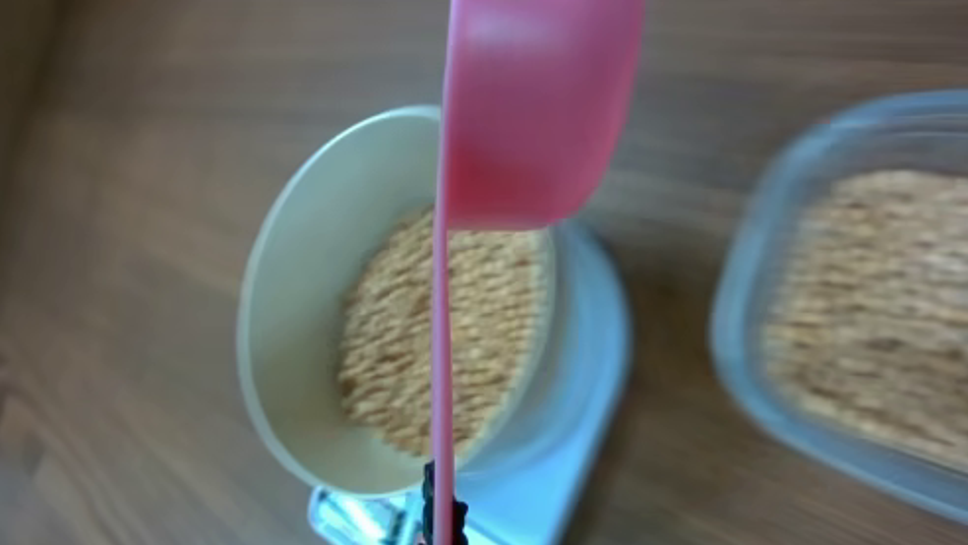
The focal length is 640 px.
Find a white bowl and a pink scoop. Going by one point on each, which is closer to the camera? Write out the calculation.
White bowl: pixel (363, 183), depth ≈ 32.6 cm
Pink scoop: pixel (563, 69), depth ≈ 9.9 cm
Compare the depths: 9.9 < 32.6
Closer: pink scoop
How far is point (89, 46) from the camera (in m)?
0.726
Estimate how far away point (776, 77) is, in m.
0.286
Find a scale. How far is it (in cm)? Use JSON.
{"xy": [520, 486], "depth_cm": 30.4}
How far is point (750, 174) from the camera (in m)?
0.286
